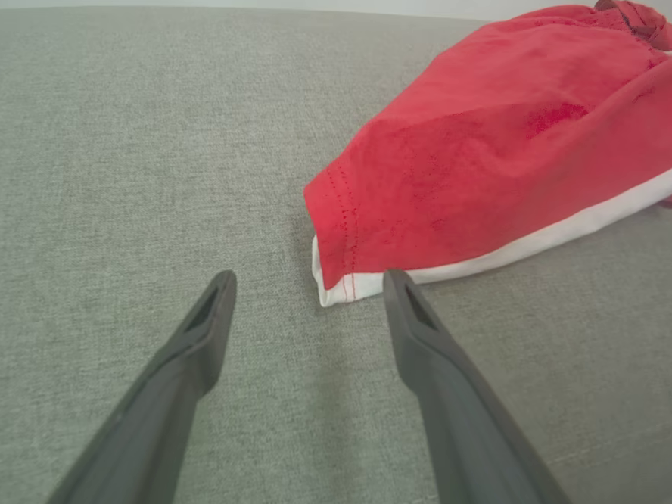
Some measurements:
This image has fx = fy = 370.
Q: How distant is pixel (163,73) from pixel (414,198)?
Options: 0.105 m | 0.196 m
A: 0.196 m
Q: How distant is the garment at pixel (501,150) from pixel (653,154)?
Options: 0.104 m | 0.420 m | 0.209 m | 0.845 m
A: 0.104 m
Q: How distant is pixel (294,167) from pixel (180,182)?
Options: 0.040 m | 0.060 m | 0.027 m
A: 0.060 m
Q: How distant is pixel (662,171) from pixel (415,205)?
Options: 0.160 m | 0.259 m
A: 0.160 m
